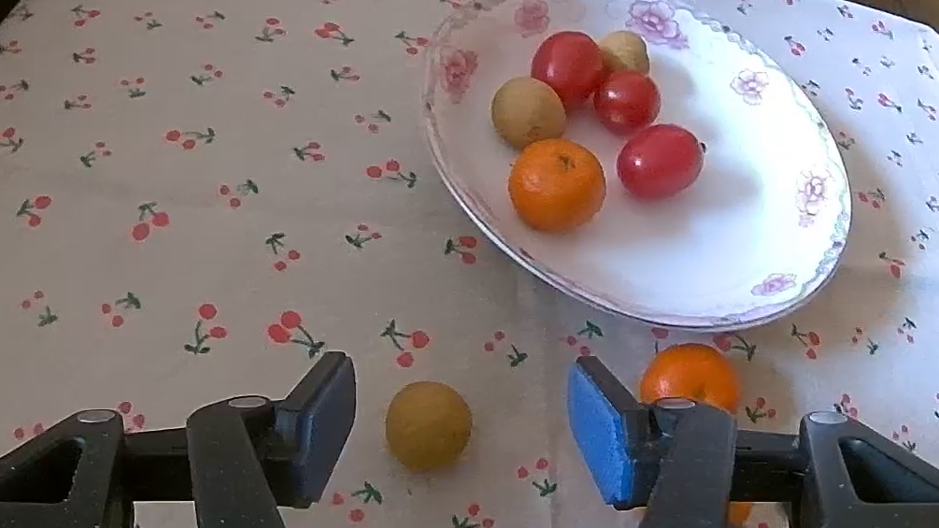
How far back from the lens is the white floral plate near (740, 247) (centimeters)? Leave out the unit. 27.1
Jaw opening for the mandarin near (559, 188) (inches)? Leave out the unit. 1.4
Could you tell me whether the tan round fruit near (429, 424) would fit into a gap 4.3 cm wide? yep
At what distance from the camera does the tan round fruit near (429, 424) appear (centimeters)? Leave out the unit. 19.6
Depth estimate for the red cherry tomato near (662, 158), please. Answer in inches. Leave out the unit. 10.4
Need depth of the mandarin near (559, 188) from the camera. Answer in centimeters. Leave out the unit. 24.3
